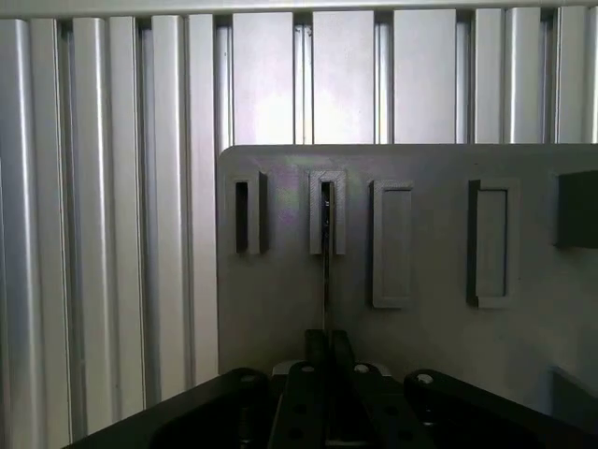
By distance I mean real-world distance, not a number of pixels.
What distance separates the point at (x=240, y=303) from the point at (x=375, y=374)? 87 mm.
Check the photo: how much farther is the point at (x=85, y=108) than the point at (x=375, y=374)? 78 mm.
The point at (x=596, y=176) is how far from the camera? 148 mm.
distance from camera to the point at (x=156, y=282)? 187 mm.
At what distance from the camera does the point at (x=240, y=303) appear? 177 mm.
